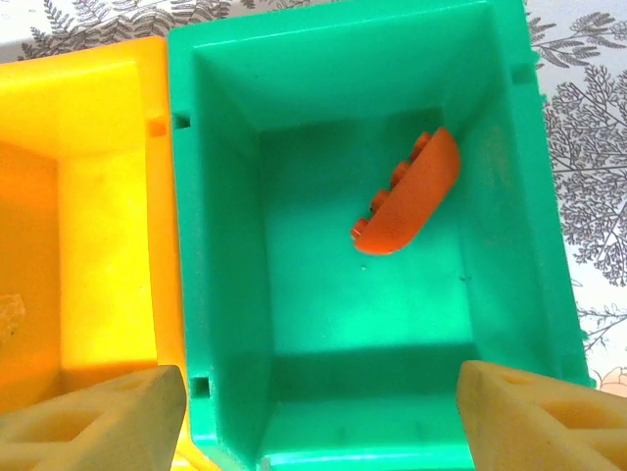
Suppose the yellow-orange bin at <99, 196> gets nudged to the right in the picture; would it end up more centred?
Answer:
yes
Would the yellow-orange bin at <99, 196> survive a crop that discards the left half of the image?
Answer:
no
